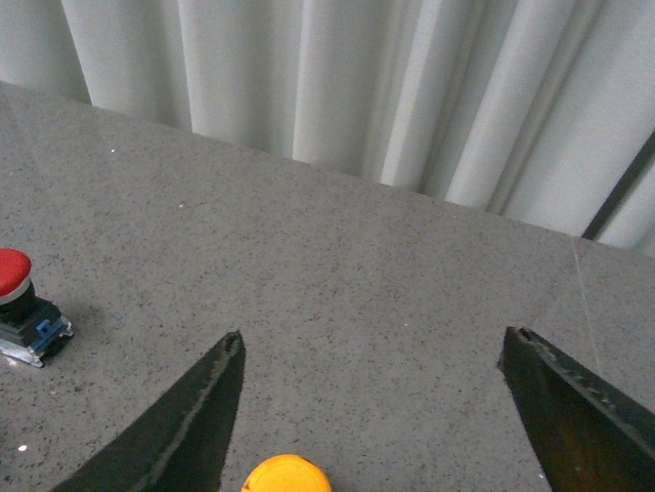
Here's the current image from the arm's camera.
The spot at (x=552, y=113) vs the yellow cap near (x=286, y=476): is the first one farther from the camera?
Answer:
yep
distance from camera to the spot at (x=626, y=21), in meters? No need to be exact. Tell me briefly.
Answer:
Looks like 0.36 metres.
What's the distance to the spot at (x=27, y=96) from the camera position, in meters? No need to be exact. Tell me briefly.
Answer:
I'd say 0.55 metres.
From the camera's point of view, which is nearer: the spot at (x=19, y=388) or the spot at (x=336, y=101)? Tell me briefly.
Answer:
The spot at (x=19, y=388) is nearer the lens.
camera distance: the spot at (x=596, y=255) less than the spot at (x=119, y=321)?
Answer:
nope
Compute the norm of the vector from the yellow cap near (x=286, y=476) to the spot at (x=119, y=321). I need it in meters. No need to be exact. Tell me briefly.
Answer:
About 0.20 metres.
